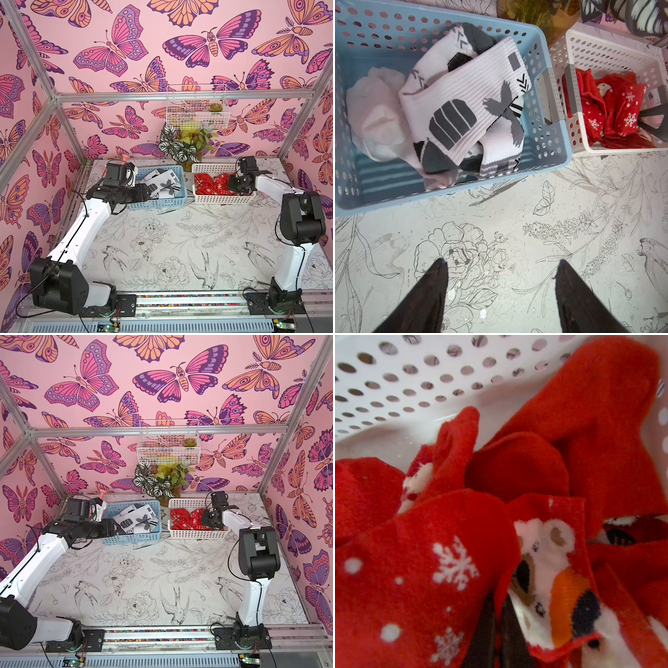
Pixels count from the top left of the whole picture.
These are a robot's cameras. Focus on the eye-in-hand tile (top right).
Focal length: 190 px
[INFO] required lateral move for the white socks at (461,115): Left.
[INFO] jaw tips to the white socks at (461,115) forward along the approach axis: 17 cm.
